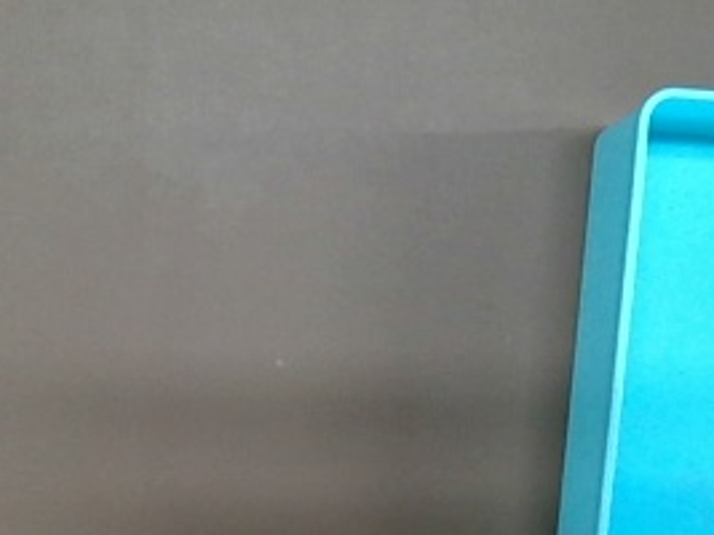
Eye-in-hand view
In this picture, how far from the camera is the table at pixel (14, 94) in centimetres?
About 54.6 cm
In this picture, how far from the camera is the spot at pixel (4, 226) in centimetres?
About 54.9 cm
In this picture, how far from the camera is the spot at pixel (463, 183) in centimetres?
About 56.2 cm
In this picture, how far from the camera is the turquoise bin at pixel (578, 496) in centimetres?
About 52.9 cm
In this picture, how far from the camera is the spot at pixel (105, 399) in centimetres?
About 55.8 cm
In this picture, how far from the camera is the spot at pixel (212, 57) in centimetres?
About 55.1 cm
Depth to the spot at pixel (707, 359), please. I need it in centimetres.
About 57.2 cm
